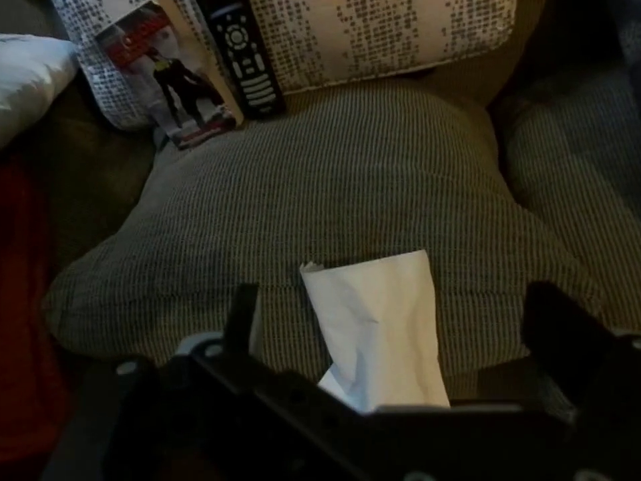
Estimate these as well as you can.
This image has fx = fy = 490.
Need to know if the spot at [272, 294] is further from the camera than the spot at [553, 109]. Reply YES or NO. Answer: NO
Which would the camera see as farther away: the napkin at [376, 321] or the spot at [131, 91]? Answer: The spot at [131, 91]
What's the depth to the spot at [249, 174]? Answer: 0.565 m
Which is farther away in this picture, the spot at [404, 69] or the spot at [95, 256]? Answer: The spot at [404, 69]
